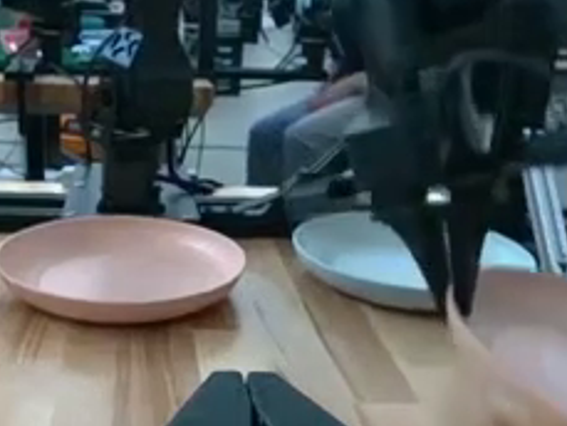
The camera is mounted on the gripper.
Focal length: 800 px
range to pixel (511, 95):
0.45 metres
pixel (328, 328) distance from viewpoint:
0.60 metres
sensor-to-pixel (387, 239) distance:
0.78 metres
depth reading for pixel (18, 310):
0.57 metres
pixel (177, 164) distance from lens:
0.81 metres
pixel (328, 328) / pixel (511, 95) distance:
0.22 metres
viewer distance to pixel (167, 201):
0.78 metres
